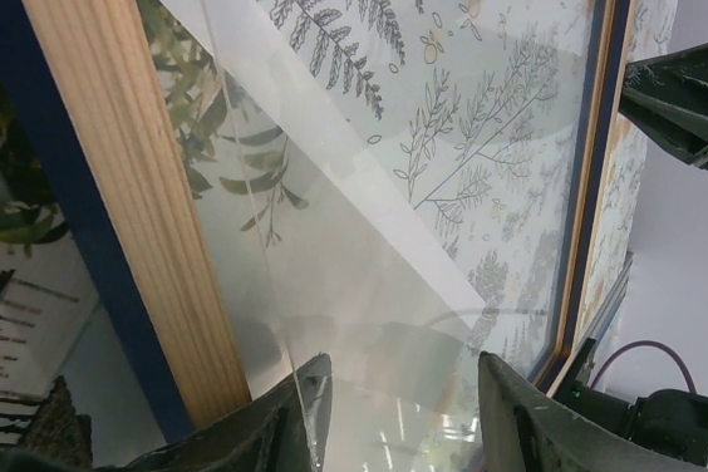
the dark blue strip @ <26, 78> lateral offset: 6 cm left.
